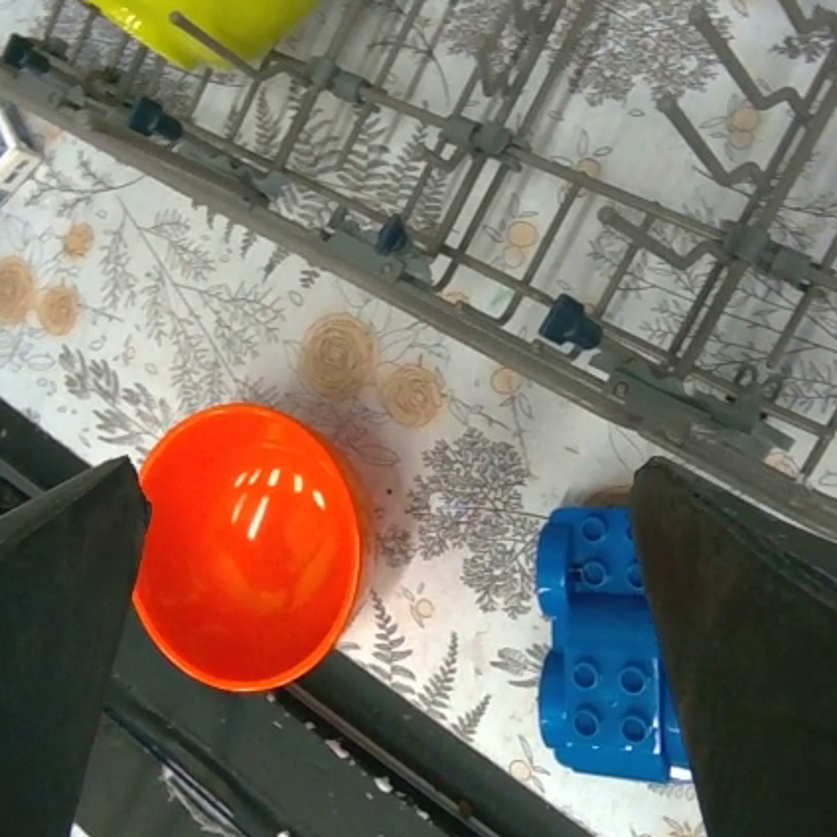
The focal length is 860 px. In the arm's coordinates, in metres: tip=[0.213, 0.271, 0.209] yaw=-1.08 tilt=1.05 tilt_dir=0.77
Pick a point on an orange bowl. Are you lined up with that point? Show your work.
Orange bowl: at (249, 575)
Spot straight below the gripper: (619, 470)
Error right in the image: about -0.148 m
Error up in the image: about -0.043 m
Image right, in the arm's axes = (cos(yaw), sin(yaw)) = (cos(-1.08), sin(-1.08)) = (0.471, -0.882)
Image up, in the arm's axes = (-sin(yaw), cos(yaw)) = (0.882, 0.471)
Move = error right * image right + error up * image up = -0.148 * (0.471, -0.882) + (-0.043) * (0.882, 0.471) = (-0.108, 0.110) m
Goal = tip + move = (0.213, 0.271) + (-0.108, 0.110) = (0.105, 0.381) m
Distance to move = sqrt((-0.108)^2 + 0.110^2) = 0.154 m
Lined up (within 0.02 m)? 0.154 >= 0.02, so no
